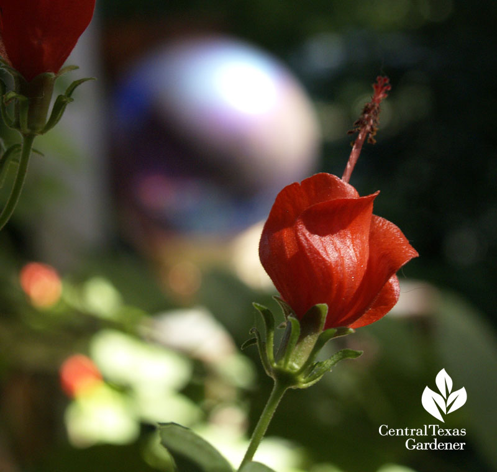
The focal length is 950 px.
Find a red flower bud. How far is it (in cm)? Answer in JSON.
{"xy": [333, 251], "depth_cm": 14.1}
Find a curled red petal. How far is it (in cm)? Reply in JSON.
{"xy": [320, 254], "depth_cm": 14.1}
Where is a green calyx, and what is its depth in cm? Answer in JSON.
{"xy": [297, 346], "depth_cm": 14.6}
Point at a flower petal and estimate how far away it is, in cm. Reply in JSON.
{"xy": [379, 266], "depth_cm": 14.2}
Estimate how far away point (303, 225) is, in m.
0.140
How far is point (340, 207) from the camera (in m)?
0.139
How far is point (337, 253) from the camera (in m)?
0.141
